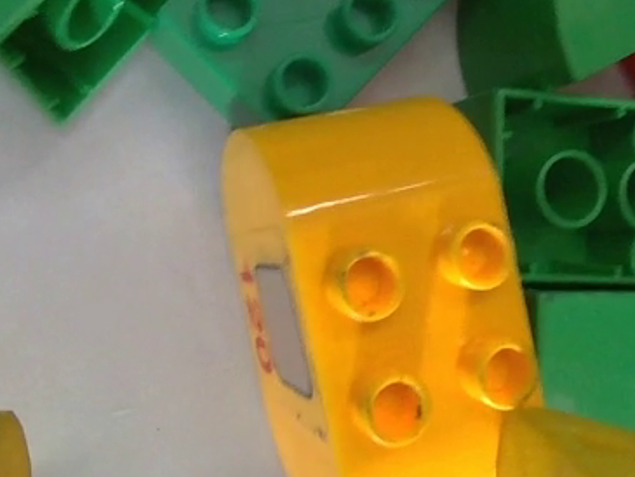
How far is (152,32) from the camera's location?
0.109 m

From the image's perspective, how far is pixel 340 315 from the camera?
0.292ft

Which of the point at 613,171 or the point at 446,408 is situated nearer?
the point at 446,408

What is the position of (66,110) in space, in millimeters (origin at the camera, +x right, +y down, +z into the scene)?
(-41, -21, 108)

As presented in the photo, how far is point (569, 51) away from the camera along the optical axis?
0.352 ft

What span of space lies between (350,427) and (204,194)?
5.1cm

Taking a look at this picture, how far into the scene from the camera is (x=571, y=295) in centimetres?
10.9

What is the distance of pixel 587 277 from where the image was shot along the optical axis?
0.390 ft

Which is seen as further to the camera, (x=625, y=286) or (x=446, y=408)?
(x=625, y=286)

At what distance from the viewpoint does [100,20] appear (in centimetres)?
9.6

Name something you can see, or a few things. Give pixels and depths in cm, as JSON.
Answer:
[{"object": "rounded yellow brick", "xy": [390, 315], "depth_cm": 9.1}]

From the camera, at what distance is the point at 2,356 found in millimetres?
113

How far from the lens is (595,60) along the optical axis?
0.108 m

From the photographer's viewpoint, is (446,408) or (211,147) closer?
(446,408)

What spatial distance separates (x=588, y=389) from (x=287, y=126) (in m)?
0.061

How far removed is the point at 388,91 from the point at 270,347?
0.055 metres

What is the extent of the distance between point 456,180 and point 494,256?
0.44 inches

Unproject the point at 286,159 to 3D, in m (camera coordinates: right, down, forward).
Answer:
(-0.004, -0.011, 0.091)
